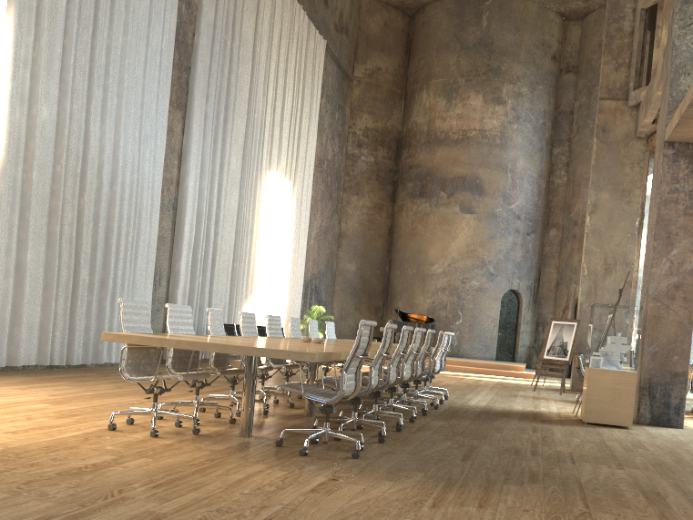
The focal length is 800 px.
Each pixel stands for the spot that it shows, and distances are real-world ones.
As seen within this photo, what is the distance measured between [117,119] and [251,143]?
557cm

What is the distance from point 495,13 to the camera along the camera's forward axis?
2543 cm

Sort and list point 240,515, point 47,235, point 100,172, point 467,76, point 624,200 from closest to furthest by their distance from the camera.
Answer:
point 240,515, point 47,235, point 100,172, point 624,200, point 467,76

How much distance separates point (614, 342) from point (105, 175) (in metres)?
18.5

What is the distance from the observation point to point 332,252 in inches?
1002

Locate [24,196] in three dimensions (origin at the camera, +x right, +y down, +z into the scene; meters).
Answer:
(-4.02, -0.78, 10.26)

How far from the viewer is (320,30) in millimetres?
22608

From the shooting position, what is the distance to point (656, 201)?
11.0m

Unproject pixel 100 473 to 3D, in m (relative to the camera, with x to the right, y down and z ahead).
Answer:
(-1.40, 1.21, 4.50)

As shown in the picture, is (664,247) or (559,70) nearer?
(664,247)

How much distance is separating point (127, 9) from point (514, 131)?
15.3 meters

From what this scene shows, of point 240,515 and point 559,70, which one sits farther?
point 559,70

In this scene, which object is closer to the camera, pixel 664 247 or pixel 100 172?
pixel 664 247

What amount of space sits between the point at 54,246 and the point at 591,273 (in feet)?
38.0

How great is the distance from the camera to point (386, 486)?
4.80m

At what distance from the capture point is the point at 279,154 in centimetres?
1940

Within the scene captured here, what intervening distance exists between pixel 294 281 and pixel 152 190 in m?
8.14

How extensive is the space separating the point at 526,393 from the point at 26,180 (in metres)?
9.53

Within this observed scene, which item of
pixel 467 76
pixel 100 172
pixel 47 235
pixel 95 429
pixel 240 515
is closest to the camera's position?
pixel 240 515

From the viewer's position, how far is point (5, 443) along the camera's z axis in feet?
16.9

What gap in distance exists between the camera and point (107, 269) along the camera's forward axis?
12096 mm

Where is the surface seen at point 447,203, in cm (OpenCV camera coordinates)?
(316, -174, 2518)

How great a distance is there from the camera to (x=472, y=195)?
983 inches
